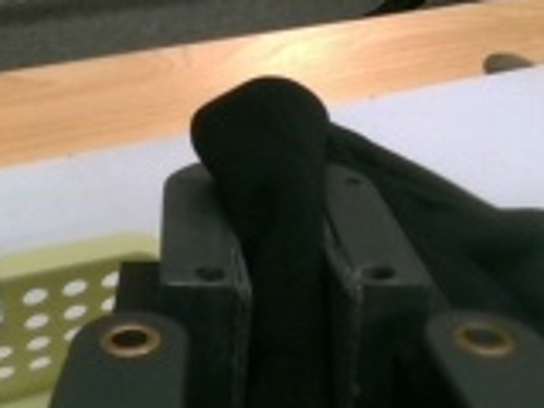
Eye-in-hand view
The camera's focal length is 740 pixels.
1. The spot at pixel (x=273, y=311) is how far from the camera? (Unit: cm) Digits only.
8.8
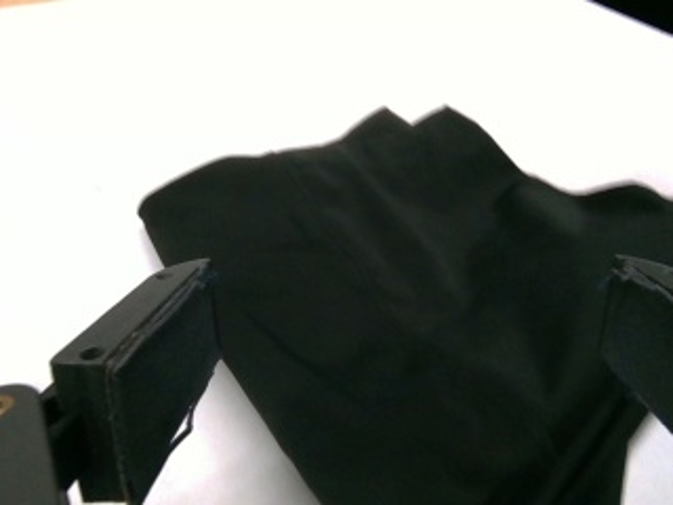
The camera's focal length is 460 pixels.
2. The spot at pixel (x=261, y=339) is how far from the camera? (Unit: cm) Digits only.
17.4
